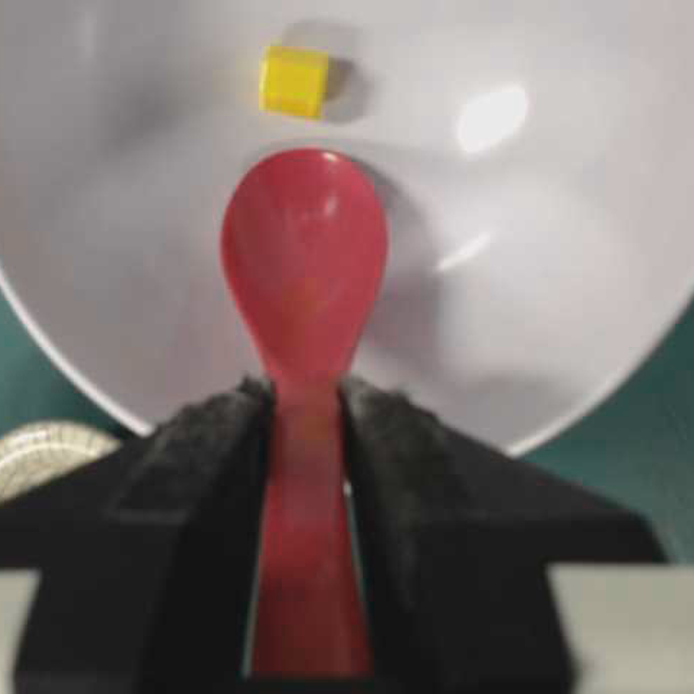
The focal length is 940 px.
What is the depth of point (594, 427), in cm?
24.5
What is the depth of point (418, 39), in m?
0.226
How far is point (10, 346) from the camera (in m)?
0.271
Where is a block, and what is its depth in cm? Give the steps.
Location: (294, 78)
Opposite edges: (289, 115), (298, 49)
Apparent size = √((298 − 289)² + (115 − 49)²) = 67 px
Actual size ≈ 1.6 cm
Distance from the camera = focal length × actual size / apparent size = 940 × 1.6 / 67 = 22.4 cm
